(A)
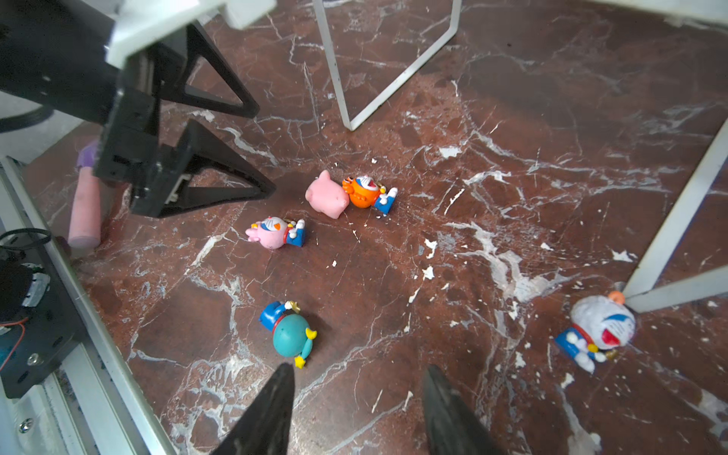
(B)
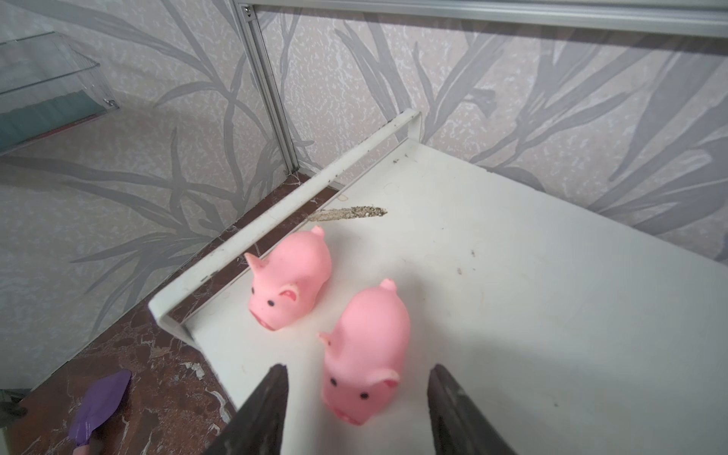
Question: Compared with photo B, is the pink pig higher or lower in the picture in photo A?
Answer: Higher

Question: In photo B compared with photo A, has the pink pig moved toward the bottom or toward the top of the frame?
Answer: Toward the bottom

